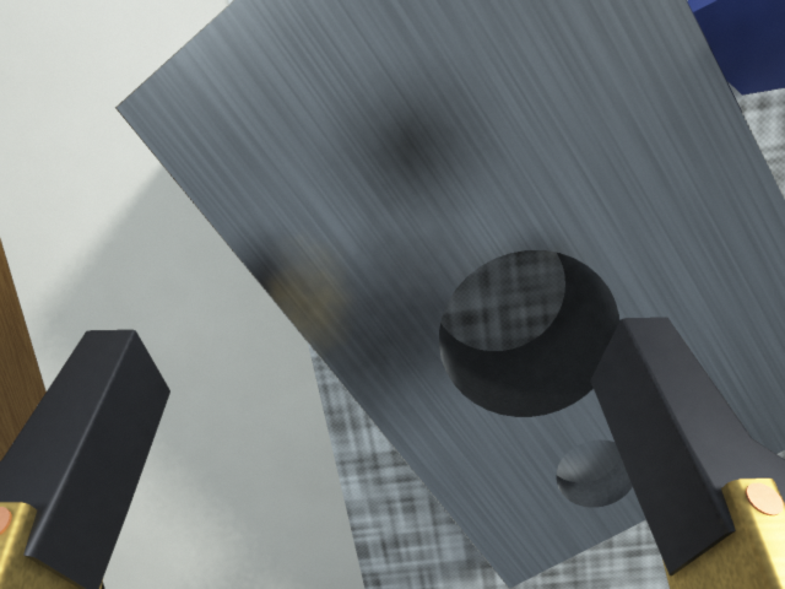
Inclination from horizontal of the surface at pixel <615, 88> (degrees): 0
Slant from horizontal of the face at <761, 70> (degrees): 90
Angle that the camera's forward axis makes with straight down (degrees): 17
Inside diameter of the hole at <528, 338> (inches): 2.1
